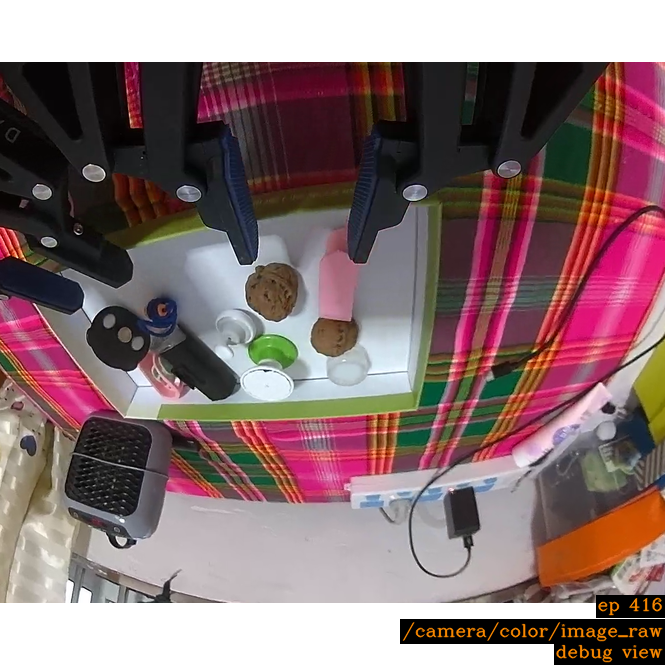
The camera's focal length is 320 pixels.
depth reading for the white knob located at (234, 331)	18 centimetres
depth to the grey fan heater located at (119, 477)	23 centimetres
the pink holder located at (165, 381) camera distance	22 centimetres
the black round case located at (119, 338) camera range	18 centimetres
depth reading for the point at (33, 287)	10 centimetres
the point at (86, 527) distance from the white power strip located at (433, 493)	70 centimetres
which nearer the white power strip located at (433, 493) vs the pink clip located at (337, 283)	the pink clip
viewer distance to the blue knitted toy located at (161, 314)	17 centimetres
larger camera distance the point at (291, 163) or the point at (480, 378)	the point at (480, 378)
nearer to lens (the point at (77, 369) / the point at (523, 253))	the point at (523, 253)
